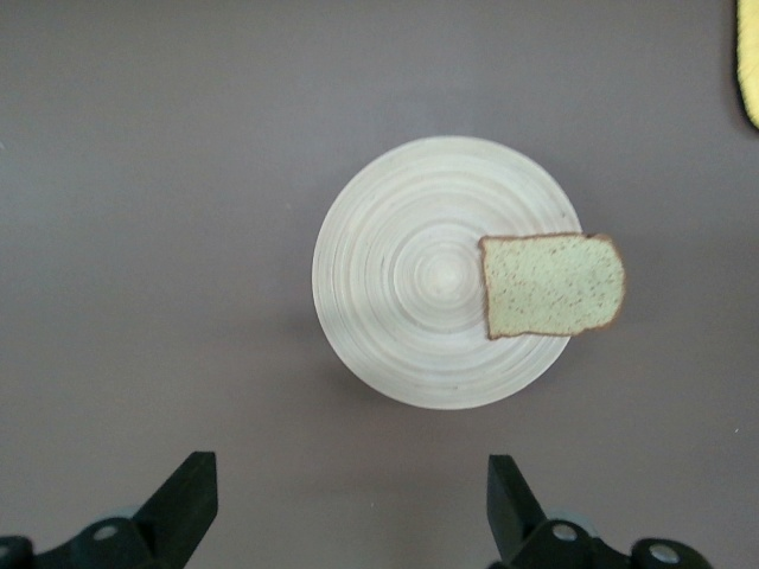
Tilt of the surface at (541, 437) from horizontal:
0°
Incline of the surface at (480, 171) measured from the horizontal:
20°
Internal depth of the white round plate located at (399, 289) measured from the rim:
0.028 m
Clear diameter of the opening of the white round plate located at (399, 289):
0.276 m
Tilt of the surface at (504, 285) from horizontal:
19°
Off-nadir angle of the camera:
9°
